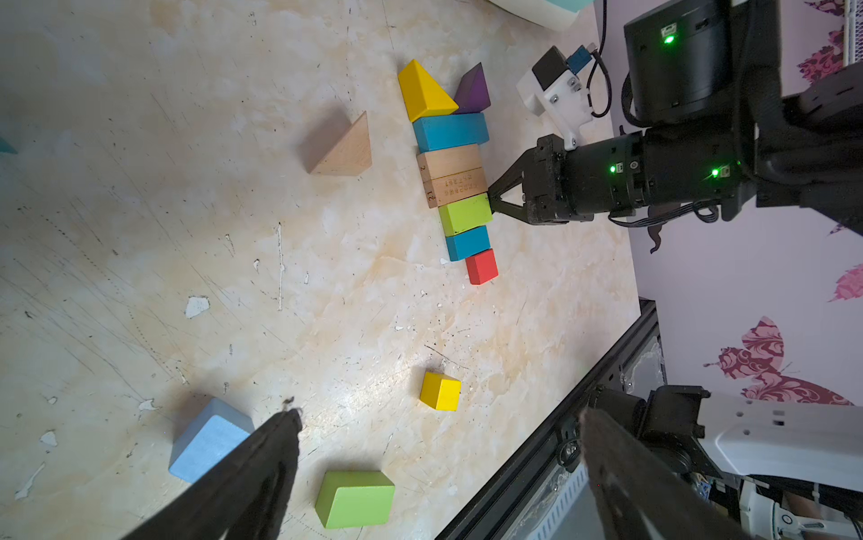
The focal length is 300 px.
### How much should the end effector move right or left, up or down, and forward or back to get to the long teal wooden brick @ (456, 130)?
2.3 cm right; 5.9 cm up; 26.5 cm forward

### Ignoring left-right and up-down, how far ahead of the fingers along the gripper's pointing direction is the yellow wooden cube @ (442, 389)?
12.8 cm

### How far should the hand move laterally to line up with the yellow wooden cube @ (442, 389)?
0.7 cm right

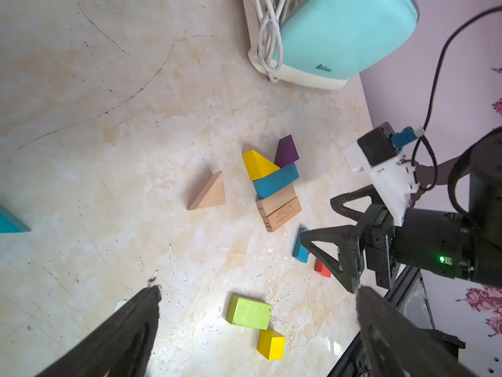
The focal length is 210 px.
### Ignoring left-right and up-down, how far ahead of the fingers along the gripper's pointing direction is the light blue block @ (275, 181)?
23.9 cm

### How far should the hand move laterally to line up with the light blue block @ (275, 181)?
3.6 cm right

